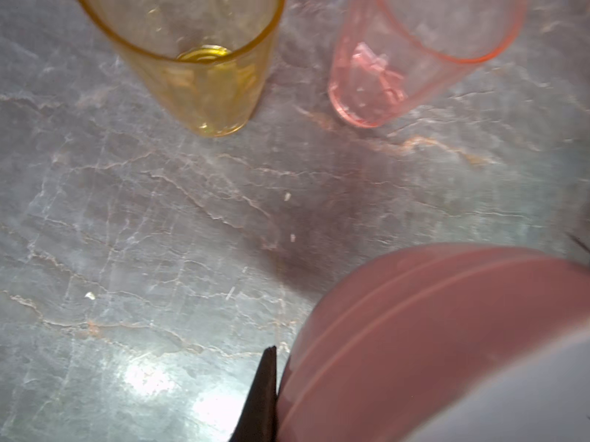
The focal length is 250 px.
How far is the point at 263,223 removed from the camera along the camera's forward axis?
18.3 cm

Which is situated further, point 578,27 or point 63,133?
point 578,27

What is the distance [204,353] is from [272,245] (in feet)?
0.269

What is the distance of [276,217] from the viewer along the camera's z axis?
0.606ft

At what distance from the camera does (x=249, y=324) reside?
174mm

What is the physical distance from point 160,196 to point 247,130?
0.076 meters

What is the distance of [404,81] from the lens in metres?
0.134

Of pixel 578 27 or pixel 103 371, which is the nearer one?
pixel 103 371

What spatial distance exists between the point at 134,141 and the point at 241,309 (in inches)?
5.23

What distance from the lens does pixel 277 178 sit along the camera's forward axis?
0.616 feet

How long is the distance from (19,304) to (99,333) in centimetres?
4.9

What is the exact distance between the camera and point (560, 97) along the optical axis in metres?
0.249

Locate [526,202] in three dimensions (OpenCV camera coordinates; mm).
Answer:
(208, -15, 230)

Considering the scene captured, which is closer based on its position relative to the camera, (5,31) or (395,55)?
(395,55)

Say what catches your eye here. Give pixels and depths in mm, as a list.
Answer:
- amber tumbler (201, 69): 94 mm

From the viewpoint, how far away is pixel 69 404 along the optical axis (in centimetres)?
15.0

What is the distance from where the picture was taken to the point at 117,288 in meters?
0.160

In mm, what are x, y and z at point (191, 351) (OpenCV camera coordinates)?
(-69, 82, 166)
